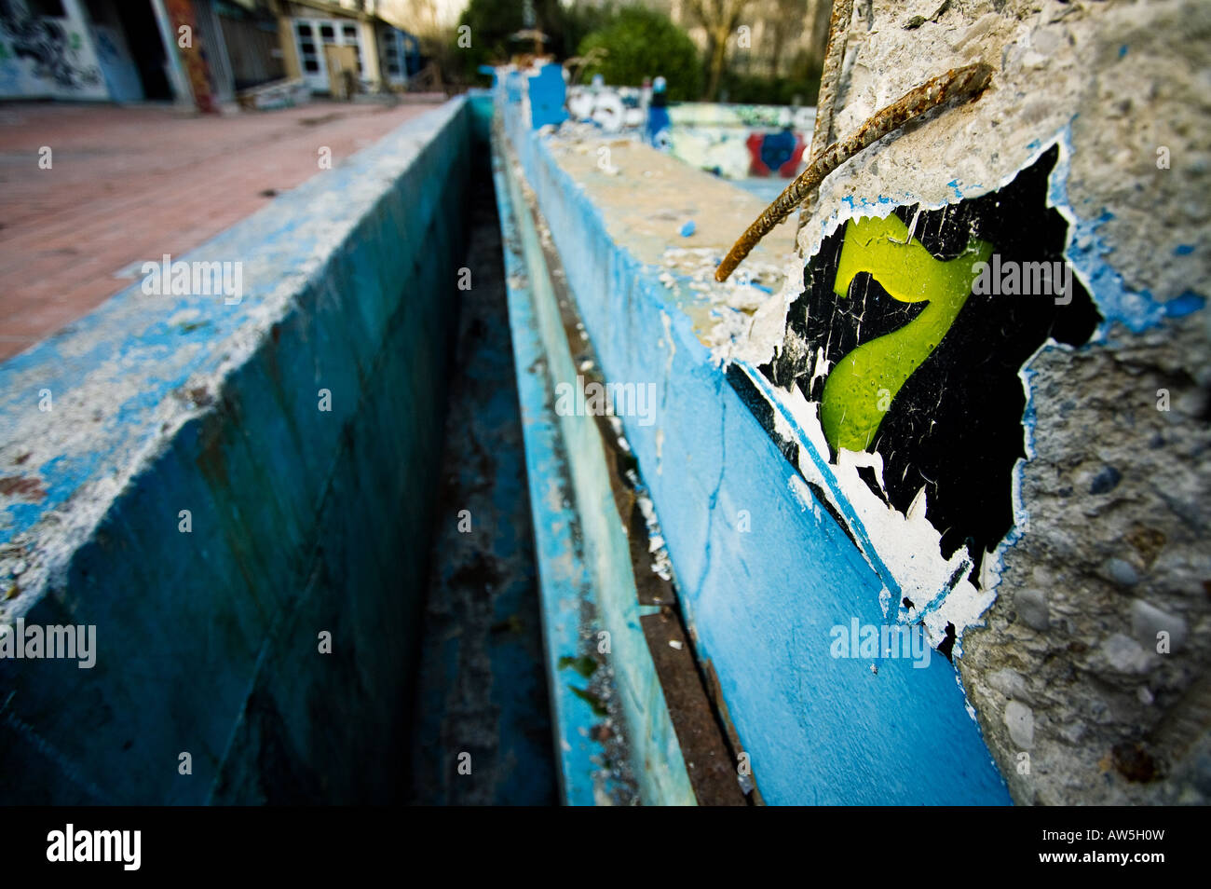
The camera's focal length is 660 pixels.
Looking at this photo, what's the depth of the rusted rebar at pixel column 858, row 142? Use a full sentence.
The range from the camera to the rusted rebar at pixel column 858, row 142 is 365 millimeters.
